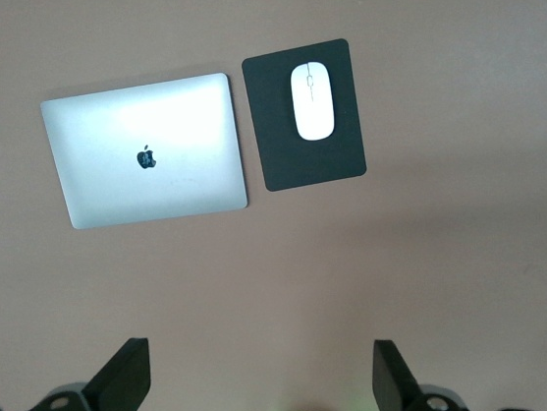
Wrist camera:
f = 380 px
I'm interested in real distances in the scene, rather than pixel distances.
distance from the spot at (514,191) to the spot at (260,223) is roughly 41.4 cm
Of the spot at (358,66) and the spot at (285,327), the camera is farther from the spot at (285,327).
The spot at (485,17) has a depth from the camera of 55.1 cm.
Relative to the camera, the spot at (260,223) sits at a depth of 63.7 cm.
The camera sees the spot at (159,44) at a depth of 59.1 cm.
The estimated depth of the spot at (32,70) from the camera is 61.2 cm.
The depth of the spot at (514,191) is 59.8 cm.
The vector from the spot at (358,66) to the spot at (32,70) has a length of 50.9 cm.
